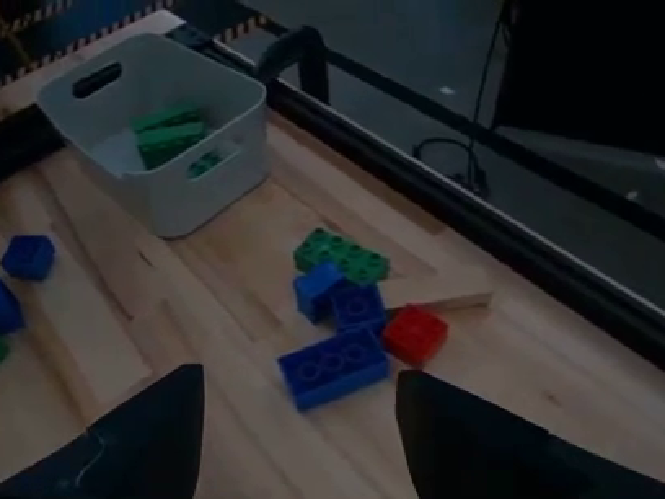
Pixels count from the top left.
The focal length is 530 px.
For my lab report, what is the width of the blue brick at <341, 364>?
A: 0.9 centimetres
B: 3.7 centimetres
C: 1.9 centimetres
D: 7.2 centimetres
B
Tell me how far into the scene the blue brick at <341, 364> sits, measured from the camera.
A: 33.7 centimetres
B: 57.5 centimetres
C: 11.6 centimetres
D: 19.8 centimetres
A
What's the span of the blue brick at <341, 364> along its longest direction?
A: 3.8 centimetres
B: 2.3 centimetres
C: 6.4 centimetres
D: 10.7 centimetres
C
